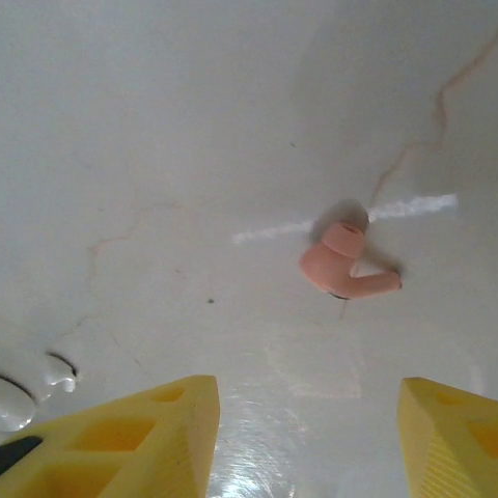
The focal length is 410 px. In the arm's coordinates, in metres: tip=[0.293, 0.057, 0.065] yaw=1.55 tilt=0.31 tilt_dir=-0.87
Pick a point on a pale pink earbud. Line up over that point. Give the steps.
Pale pink earbud: at (329, 261)
Going straight down, the gripper lands at: (338, 283)
Gap right in the image: about -0.003 m
Gap up in the image: about 0.006 m
Image right, in the arm's axes = (cos(yaw), sin(yaw)) = (cos(1.55), sin(1.55)) = (0.021, 1.000)
Image up, in the arm's axes = (-sin(yaw), cos(yaw)) = (-1.000, 0.021)
Move = gap right * image right + gap up * image up = -0.003 * (0.021, 1.000) + 0.006 * (-1.000, 0.021) = (-0.006, -0.003) m
Target = tip + move = (0.293, 0.057) + (-0.006, -0.003) = (0.287, 0.054) m
Distance to move = sqrt((-0.006)^2 + (-0.003)^2) = 0.007 m
Lined up to begin with (within 0.02 m)? 0.007 < 0.02, so yes
